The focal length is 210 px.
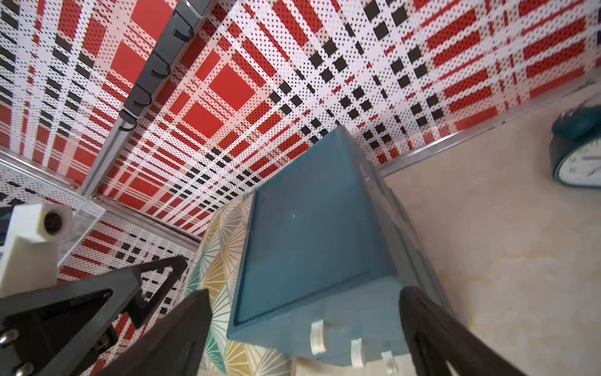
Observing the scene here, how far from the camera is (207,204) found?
0.734 m

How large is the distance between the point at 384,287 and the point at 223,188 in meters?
0.609

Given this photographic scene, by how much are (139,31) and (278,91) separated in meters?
0.255

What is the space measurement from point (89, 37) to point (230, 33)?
25.9 centimetres

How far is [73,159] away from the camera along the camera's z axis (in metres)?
0.598

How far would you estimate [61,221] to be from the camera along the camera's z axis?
202 millimetres

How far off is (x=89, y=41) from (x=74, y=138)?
29.0 centimetres

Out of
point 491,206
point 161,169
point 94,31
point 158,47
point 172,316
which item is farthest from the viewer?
point 161,169

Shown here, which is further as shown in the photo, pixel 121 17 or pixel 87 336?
pixel 121 17

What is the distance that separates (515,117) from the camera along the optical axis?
1.198 feet

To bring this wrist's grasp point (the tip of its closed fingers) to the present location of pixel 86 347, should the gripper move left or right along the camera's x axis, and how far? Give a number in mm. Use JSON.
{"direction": "left", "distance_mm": 141}

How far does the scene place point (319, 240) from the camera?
20.9 cm

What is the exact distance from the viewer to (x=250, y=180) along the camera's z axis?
0.644 m

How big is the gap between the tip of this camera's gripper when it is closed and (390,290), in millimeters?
94

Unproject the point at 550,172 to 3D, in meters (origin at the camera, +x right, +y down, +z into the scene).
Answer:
(0.349, -0.017, 0.295)

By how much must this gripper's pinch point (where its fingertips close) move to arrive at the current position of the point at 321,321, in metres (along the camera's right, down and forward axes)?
(0.017, 0.069, 0.102)

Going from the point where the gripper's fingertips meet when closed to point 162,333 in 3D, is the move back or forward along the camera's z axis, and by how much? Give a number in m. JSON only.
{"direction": "back", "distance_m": 0.028}

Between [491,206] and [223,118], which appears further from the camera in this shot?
[223,118]

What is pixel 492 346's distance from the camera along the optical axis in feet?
0.806

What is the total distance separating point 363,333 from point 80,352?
230 mm

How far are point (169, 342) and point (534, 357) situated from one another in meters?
0.352

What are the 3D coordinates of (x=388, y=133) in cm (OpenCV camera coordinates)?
(20.2, -11.4, 49.4)

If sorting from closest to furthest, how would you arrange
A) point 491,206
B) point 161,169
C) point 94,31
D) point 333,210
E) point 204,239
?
point 333,210, point 491,206, point 94,31, point 204,239, point 161,169

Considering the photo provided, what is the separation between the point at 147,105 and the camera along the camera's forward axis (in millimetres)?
427

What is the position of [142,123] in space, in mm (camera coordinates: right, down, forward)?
(-384, -137, 504)

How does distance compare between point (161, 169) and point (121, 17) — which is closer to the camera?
point (121, 17)

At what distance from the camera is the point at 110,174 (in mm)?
639
